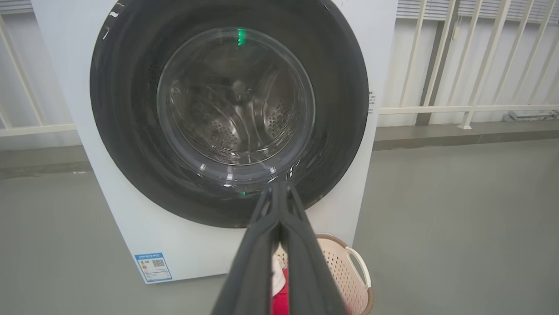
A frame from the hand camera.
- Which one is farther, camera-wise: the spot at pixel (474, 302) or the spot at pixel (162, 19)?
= spot at pixel (474, 302)
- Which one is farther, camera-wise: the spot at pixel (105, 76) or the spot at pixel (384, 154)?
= spot at pixel (384, 154)
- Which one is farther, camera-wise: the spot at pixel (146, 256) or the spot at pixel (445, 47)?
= spot at pixel (445, 47)
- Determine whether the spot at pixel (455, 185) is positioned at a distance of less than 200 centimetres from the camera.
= Yes
